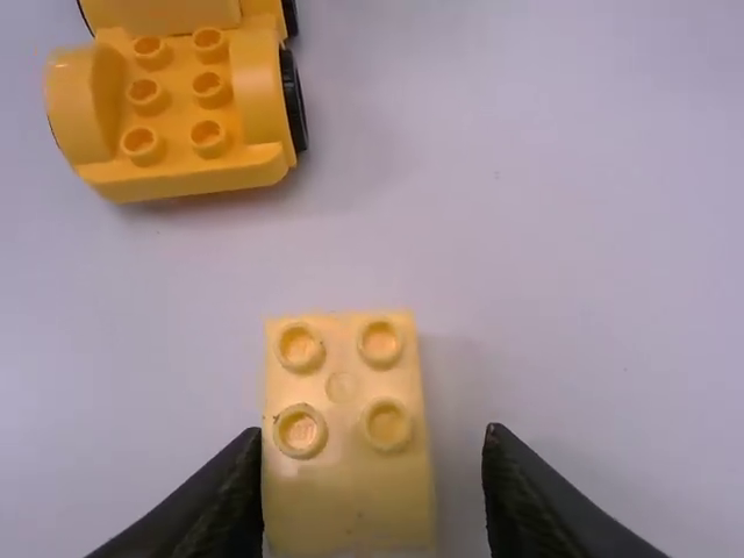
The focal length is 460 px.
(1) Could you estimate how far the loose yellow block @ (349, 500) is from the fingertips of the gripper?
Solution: 0.017 m
